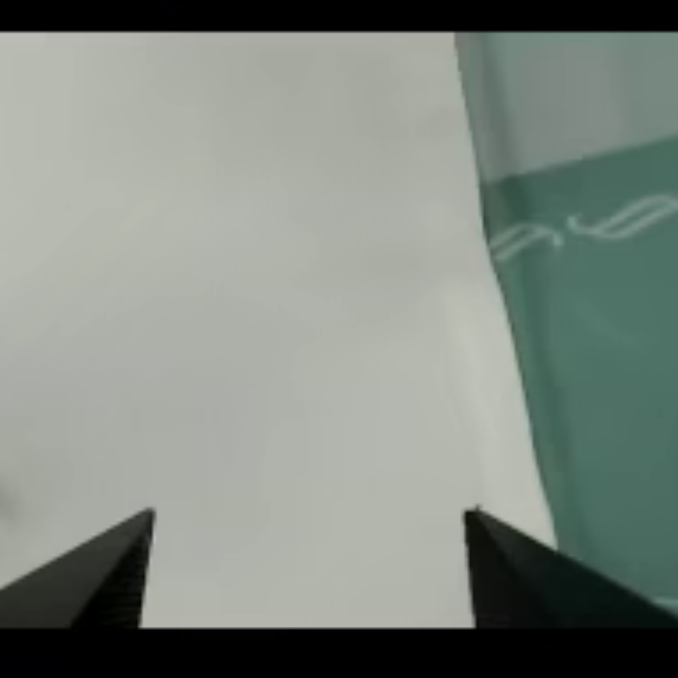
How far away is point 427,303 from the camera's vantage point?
0.266 m

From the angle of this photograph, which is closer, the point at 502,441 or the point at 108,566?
the point at 108,566

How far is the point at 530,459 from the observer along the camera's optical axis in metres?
0.261

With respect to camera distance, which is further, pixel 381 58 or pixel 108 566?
pixel 381 58

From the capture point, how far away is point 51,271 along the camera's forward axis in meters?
0.352

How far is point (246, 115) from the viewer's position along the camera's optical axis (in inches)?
11.24

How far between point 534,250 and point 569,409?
50 mm

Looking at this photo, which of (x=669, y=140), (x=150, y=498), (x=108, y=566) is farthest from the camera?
(x=150, y=498)

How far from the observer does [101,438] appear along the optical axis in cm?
35.7

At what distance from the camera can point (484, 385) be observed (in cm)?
26.2

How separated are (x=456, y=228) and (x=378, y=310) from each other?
39 mm

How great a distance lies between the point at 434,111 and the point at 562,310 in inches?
2.80

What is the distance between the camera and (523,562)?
160mm

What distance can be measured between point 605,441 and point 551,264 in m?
0.056

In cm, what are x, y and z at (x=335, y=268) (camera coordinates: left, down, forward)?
(0.1, -2.4, 28.2)

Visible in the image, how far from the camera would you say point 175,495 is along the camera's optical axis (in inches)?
13.52

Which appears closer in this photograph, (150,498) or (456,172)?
(456,172)

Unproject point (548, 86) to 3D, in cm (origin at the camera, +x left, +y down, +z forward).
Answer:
(-5.8, -7.0, 23.2)

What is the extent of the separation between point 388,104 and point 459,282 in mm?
60

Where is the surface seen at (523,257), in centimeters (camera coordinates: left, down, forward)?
(-5.5, -2.4, 24.6)

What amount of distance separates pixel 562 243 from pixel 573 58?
50 mm

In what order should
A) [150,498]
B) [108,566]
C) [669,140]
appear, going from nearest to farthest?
[108,566] < [669,140] < [150,498]

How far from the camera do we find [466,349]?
0.262 m
